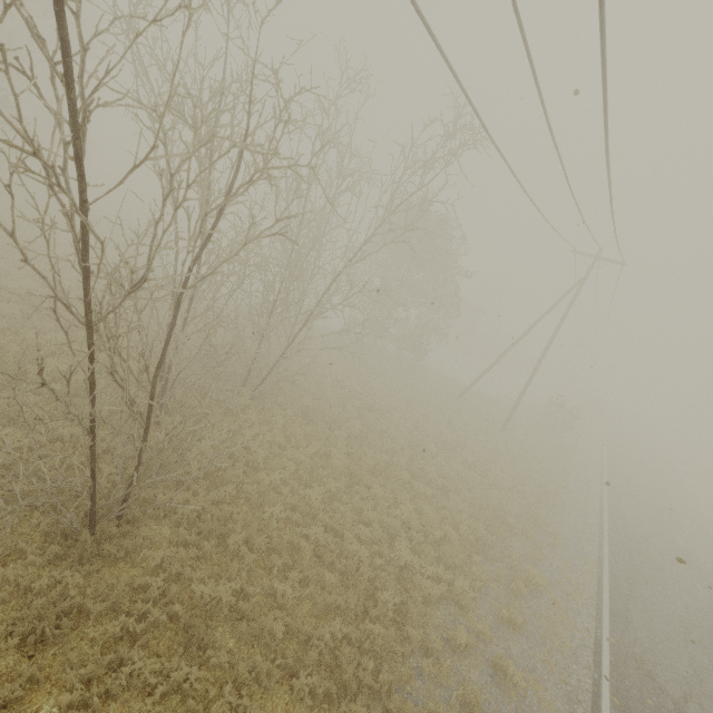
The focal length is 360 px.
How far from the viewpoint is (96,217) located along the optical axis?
27.9 meters

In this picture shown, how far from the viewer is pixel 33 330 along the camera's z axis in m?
11.6

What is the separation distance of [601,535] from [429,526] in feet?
33.5

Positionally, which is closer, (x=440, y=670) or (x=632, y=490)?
(x=440, y=670)

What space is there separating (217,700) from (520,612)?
814 centimetres

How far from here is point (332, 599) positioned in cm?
759

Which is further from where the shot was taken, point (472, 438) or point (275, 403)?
point (472, 438)

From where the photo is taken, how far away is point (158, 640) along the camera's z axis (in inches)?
240

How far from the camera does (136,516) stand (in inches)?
303

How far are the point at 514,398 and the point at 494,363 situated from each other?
14071mm

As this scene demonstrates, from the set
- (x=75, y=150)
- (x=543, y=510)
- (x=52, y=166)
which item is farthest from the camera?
(x=543, y=510)

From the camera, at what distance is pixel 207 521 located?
26.8ft

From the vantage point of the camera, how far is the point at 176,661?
558 cm

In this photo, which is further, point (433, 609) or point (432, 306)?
point (432, 306)

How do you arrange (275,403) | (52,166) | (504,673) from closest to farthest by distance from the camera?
(52,166), (504,673), (275,403)

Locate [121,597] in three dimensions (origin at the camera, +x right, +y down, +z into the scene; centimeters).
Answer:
(-399, 410, 606)

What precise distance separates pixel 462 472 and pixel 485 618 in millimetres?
7009

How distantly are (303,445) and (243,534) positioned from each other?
14.9 ft

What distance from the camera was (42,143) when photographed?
113ft

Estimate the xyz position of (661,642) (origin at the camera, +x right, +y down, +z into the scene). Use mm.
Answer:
(9315, 8736, 10898)
